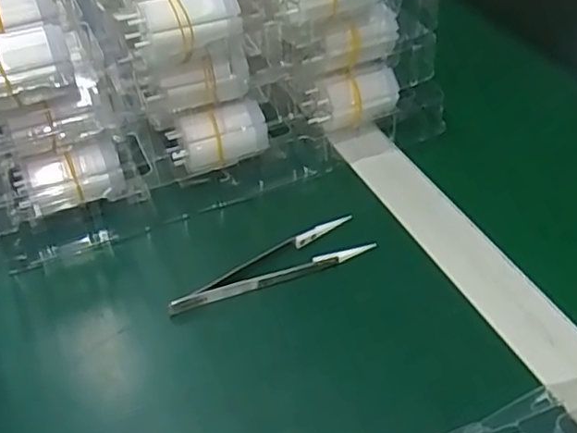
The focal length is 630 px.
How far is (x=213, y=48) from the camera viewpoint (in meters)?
0.360

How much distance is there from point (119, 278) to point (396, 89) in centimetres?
23.1

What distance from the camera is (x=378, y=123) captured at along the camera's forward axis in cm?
45.3

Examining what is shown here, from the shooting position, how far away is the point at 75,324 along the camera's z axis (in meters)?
0.431

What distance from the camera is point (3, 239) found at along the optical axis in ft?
1.175

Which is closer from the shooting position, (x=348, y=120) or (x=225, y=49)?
(x=225, y=49)

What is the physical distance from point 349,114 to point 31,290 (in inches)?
9.44

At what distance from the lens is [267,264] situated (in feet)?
1.195

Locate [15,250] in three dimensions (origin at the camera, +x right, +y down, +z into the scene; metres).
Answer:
(-0.159, 0.020, 0.359)

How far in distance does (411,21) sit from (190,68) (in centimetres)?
14.7

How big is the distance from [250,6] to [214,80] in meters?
0.093

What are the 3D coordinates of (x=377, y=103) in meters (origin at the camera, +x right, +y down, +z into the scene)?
(0.064, -0.081, 0.452)

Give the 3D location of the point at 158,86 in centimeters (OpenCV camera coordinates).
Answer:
(-8.1, -8.1, 38.4)

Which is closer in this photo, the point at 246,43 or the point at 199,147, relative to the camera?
the point at 246,43

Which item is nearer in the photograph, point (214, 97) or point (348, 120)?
point (214, 97)

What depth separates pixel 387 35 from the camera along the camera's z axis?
424 millimetres

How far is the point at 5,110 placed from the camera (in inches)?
13.51

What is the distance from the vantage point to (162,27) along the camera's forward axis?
1.147 ft

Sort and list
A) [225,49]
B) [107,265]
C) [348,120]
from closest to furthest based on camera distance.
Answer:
1. [225,49]
2. [107,265]
3. [348,120]

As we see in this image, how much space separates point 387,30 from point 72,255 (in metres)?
0.250

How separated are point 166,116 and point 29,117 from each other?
0.091 meters

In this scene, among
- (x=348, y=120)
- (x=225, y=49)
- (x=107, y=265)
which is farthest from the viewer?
(x=348, y=120)

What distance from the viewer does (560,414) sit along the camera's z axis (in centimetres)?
28.7
